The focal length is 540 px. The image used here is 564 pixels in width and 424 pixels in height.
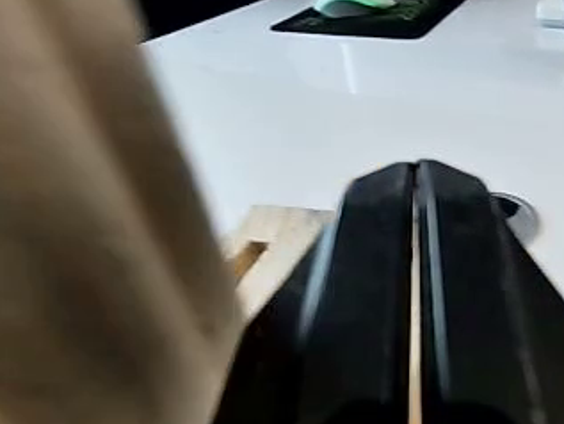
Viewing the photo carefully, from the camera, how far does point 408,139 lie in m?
0.428

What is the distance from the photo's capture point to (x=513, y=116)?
0.423m

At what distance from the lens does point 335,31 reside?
72.0cm

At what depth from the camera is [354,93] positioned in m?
0.528

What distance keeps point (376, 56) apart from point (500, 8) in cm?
23.1

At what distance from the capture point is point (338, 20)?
29.95 inches

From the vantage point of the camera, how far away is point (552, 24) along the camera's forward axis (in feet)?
1.920

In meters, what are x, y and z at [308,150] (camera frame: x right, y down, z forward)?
(0.022, -0.051, 0.448)

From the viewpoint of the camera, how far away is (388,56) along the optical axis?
23.95 inches

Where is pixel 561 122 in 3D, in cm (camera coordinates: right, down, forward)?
(22.6, -7.2, 40.1)

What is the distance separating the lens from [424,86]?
513 mm

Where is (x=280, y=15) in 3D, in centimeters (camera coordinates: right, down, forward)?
(-0.4, -30.7, 83.8)

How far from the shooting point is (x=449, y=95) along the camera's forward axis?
0.485m
